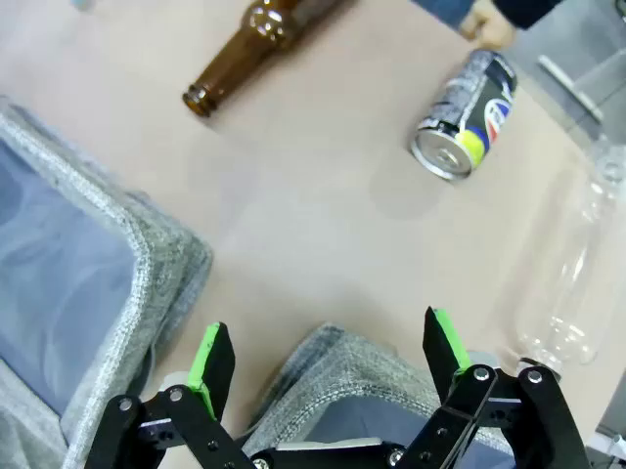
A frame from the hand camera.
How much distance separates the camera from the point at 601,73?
Approximately 94.6 cm.
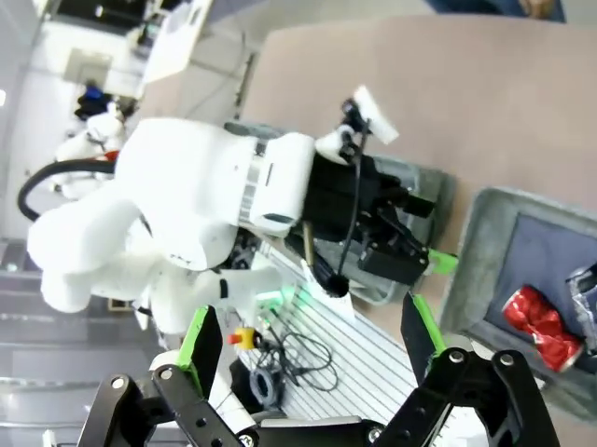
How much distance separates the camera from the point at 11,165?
Approximately 397.7 cm.
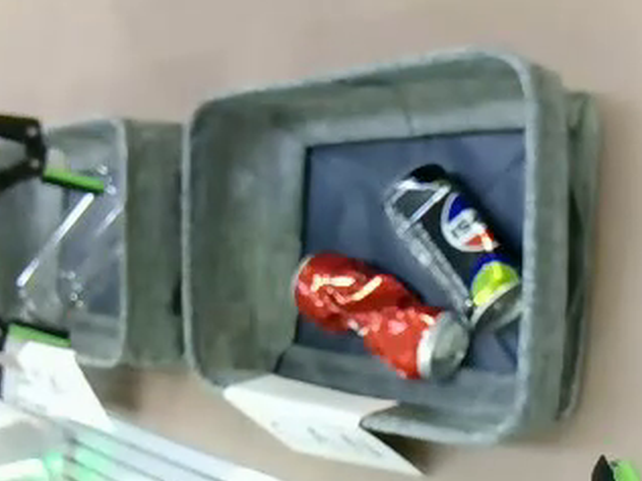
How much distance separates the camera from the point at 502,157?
Approximately 49.9 cm.
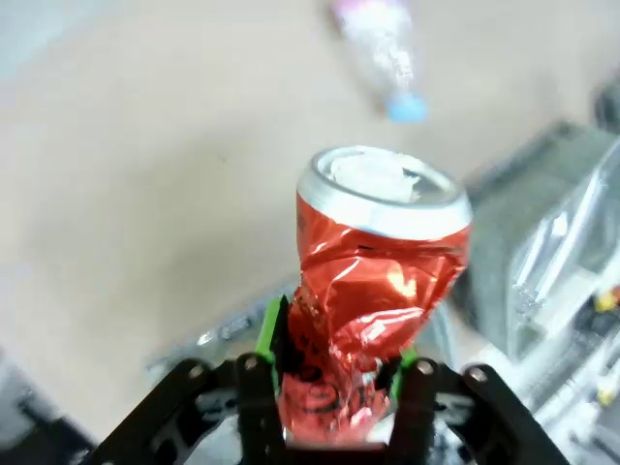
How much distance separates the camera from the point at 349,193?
Approximately 9.3 cm.
